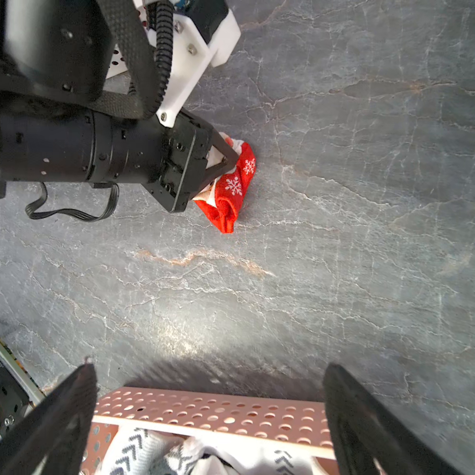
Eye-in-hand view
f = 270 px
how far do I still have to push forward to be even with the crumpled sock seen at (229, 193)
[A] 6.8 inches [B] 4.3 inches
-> A
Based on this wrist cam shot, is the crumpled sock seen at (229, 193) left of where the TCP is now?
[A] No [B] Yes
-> A
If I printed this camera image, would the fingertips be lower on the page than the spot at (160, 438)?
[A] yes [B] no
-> B
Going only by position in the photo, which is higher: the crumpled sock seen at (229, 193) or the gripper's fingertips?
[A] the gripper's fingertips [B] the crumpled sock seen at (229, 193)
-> B
